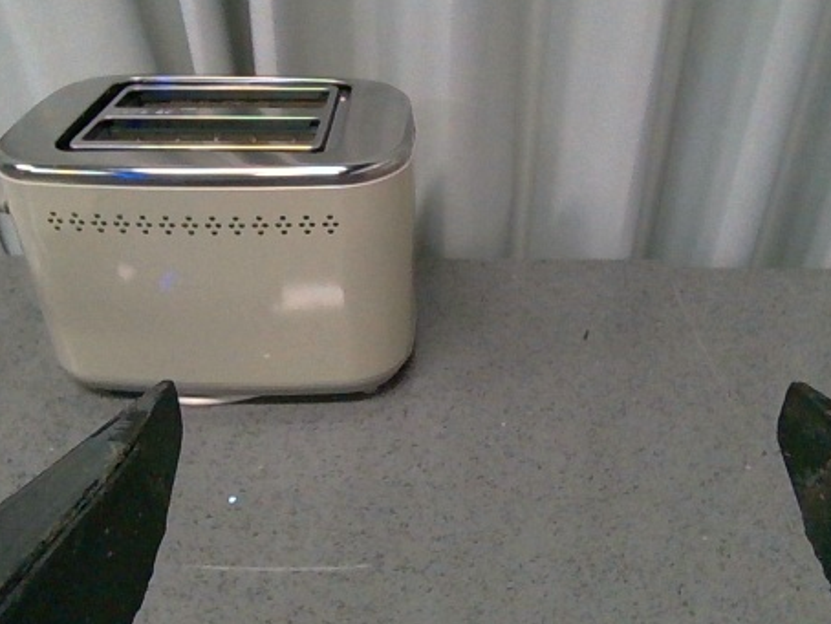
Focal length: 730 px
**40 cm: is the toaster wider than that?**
no

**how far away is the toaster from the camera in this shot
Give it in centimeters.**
Approximately 43 cm.

